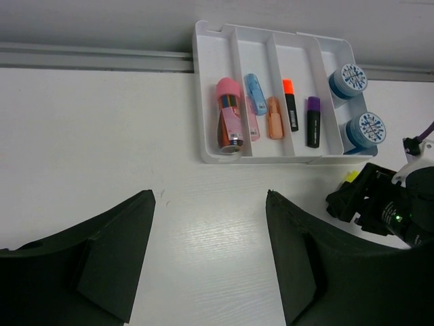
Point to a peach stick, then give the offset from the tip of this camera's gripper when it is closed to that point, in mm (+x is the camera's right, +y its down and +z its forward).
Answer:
(274, 118), offset (108, -102, 344)

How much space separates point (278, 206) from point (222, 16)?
0.448 m

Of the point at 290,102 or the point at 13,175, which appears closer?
the point at 13,175

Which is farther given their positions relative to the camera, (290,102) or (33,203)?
(290,102)

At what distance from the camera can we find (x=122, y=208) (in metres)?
0.113

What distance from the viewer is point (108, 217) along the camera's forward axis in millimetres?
101

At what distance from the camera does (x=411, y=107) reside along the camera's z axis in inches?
25.07

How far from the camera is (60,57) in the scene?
43.7 centimetres

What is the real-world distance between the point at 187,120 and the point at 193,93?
2.09 inches

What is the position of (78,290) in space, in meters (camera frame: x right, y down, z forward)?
(-0.038, 0.035, 0.072)

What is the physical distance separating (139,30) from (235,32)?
0.177m

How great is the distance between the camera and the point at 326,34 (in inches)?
21.72

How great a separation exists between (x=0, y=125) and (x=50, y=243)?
407mm

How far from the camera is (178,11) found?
442 millimetres

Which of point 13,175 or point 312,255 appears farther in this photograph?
point 13,175

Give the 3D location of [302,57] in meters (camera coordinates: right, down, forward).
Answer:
(0.178, -0.227, 0.571)

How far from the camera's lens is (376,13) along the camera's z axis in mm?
512

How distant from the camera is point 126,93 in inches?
17.36

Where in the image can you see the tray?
[212, 157]

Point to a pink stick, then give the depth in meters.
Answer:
[229,115], 0.434 meters

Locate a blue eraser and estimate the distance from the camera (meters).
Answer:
(256, 93), 0.498 meters
